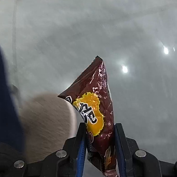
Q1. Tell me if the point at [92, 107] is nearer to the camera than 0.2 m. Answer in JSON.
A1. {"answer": true}

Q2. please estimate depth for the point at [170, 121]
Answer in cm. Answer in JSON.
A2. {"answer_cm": 21.3}

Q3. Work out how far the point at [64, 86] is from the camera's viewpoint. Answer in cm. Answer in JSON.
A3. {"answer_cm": 27.9}

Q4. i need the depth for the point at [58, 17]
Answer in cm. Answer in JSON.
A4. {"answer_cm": 38.0}

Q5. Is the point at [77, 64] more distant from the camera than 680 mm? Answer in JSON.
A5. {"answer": false}

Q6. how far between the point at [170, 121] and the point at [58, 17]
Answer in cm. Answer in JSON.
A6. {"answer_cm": 40.0}

